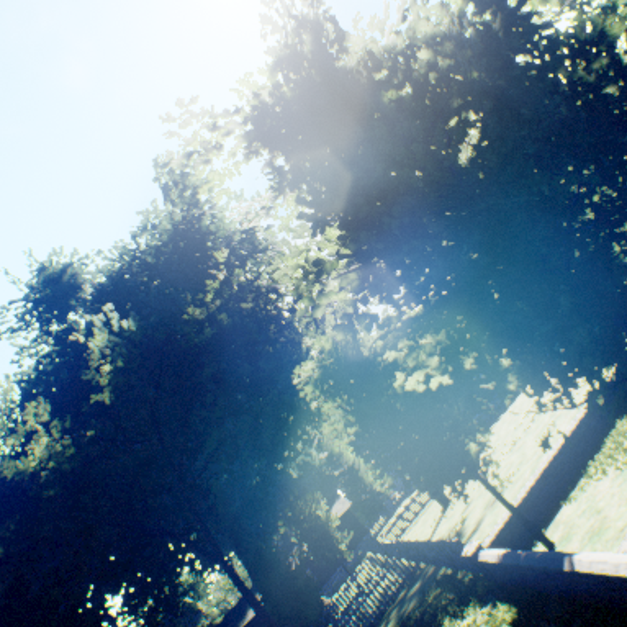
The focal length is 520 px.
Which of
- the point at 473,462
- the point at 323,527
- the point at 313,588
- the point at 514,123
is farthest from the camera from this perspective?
the point at 323,527

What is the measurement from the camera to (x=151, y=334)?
99.7 feet

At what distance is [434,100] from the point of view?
6.55 metres

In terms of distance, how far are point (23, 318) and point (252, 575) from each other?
91.0 feet

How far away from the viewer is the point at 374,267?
665cm

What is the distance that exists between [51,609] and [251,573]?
14.5 meters

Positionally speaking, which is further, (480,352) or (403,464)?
(403,464)

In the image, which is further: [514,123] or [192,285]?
[192,285]

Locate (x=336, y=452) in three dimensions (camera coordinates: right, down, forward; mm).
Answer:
(3216, 17882, 73381)

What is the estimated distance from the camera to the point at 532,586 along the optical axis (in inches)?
475

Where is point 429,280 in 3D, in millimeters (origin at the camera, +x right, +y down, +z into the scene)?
(1416, -435, 6302)

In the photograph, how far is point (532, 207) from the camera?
5139mm

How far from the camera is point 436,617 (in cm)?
1727

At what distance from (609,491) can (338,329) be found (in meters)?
10.1

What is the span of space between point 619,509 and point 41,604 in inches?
1302

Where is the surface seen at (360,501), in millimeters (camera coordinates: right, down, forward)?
(6319, 23643, 71948)

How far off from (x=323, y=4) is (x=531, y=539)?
14.3m

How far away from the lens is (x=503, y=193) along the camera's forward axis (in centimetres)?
481

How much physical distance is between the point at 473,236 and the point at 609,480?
1069 cm

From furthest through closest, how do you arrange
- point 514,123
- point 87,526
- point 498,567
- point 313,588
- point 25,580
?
point 25,580, point 313,588, point 87,526, point 498,567, point 514,123

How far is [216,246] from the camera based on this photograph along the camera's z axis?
43.6 m

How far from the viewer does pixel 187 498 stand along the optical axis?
2869 centimetres

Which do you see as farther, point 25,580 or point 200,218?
point 200,218
